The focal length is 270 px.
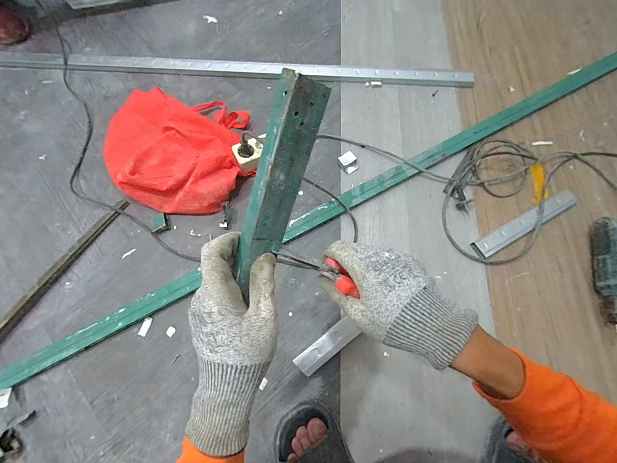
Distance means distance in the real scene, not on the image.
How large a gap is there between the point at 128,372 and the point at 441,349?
0.57m

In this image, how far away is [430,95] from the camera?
0.73 m

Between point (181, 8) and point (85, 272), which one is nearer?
point (85, 272)

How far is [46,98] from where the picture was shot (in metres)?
0.75

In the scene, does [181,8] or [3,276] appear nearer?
[3,276]

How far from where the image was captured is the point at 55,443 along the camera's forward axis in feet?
1.63

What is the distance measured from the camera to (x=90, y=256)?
0.60 m

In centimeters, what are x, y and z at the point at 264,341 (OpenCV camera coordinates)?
(-3.8, 9.6, 23.7)

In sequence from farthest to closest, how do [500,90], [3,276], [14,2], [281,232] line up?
[14,2] → [500,90] → [3,276] → [281,232]

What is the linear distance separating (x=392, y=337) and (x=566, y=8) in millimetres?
1154

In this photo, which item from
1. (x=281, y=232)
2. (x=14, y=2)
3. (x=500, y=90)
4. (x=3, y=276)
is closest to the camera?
(x=281, y=232)

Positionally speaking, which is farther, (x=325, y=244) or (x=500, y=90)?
(x=500, y=90)

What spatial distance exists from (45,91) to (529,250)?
1.29 meters

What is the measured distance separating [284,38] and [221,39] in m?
0.19

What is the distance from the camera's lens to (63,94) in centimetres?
74.5

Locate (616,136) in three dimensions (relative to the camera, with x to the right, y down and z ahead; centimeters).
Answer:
(77.1, -23.8, 68.1)

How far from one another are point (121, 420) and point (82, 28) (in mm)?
1088

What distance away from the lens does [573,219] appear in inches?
24.17

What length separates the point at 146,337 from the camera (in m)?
0.55

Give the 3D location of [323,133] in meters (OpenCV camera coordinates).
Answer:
(0.039, -0.253, 0.701)

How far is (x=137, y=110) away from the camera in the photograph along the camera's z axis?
0.63 m

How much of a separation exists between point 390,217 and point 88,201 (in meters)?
0.71

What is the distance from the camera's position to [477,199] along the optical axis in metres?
0.63
